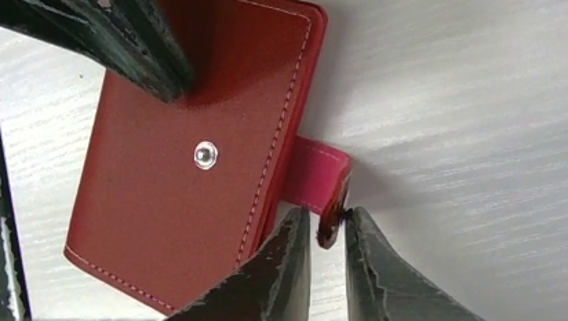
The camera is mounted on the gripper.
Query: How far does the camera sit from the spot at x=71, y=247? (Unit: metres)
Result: Around 0.212m
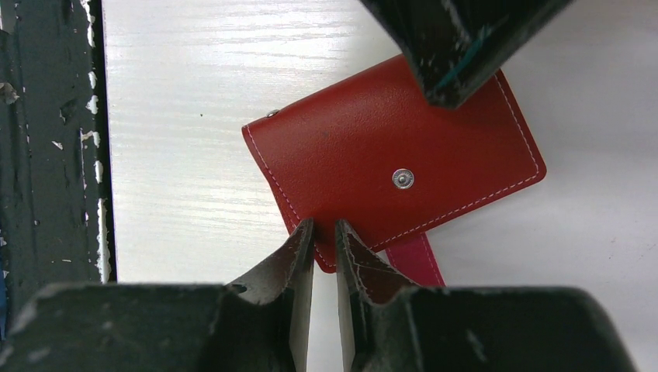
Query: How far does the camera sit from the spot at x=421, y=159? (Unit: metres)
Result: Around 0.141m
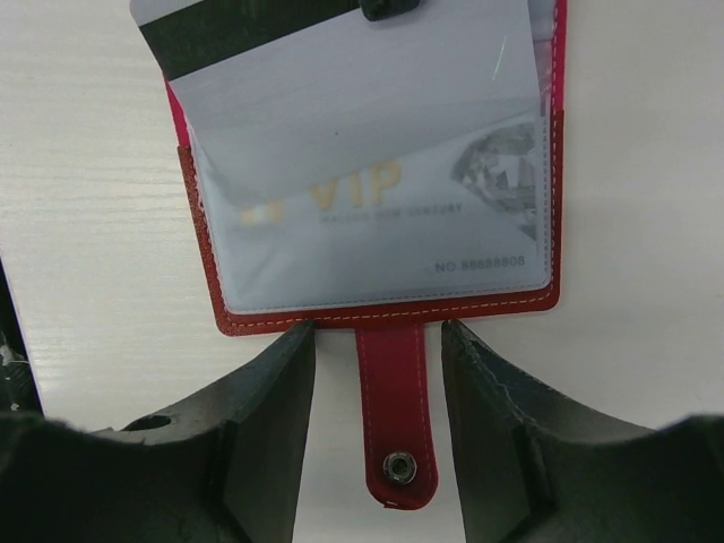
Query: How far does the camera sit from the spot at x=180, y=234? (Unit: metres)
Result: Around 0.147m
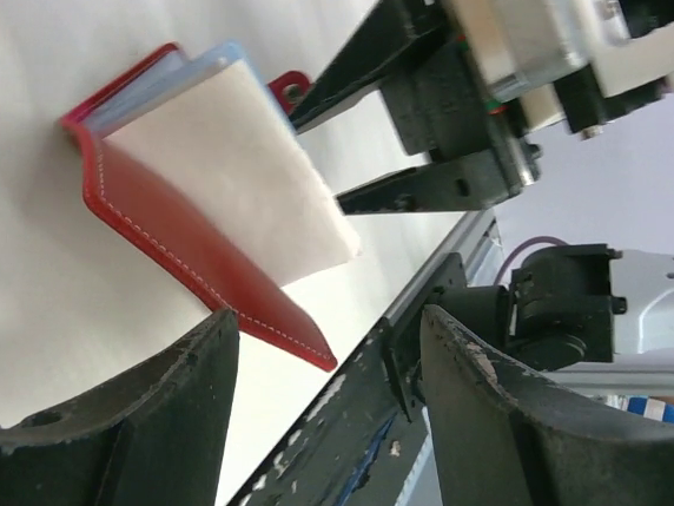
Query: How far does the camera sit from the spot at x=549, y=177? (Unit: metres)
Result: Around 0.662m
